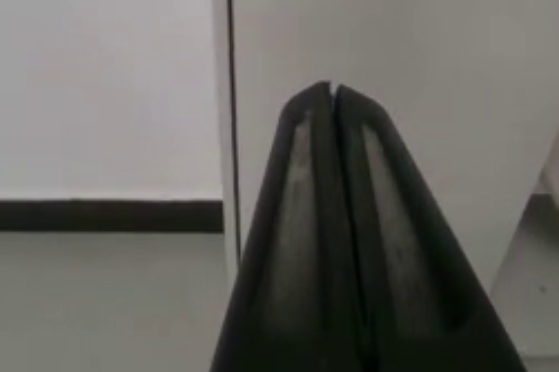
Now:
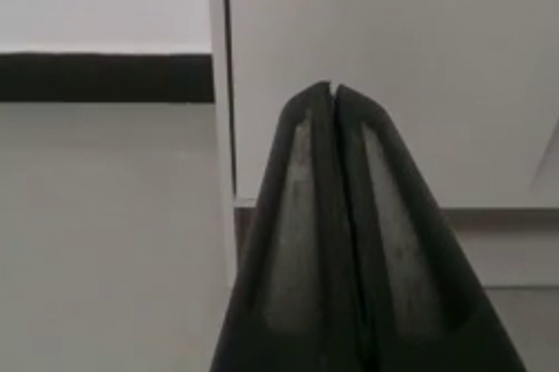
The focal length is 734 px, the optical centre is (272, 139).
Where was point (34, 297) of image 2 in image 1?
out of view
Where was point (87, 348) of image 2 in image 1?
out of view
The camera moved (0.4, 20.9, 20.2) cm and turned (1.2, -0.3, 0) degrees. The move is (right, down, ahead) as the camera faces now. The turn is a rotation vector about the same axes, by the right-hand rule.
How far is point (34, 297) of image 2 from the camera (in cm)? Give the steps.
In image 1: out of view, so can't triangulate
Estimated depth ≈ 73.5 cm
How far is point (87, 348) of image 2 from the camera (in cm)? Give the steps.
In image 1: out of view, so can't triangulate
Estimated depth ≈ 70.1 cm
